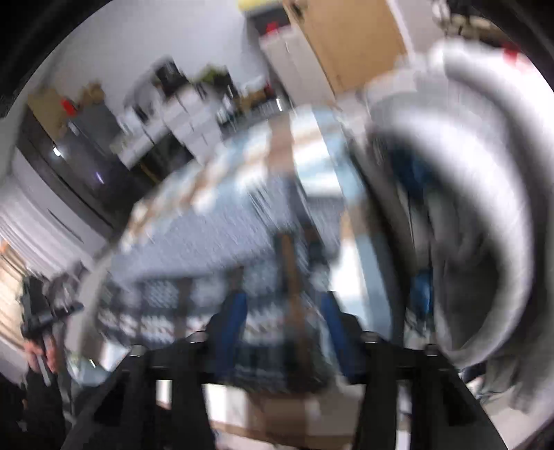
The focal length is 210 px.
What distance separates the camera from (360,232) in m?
0.21

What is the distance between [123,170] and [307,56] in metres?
1.61

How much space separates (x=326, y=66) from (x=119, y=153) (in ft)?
5.75

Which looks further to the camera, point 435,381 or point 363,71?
point 363,71

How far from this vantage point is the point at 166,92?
3.427 feet

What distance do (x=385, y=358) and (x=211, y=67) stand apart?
1.59 meters

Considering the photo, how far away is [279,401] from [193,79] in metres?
1.66

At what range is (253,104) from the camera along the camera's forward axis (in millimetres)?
1038

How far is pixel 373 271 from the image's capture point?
0.18 m

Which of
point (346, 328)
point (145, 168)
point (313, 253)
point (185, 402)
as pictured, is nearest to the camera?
point (185, 402)

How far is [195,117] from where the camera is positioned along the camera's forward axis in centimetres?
117.7

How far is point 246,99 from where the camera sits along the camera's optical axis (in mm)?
1046

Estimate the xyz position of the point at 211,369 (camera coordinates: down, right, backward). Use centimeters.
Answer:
(4.5, -2.4, -6.1)

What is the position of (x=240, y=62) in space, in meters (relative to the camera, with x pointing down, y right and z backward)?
(-1.355, -0.326, -1.207)

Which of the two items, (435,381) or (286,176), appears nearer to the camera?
(435,381)

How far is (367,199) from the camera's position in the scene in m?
0.23

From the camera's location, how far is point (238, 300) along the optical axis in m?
0.10
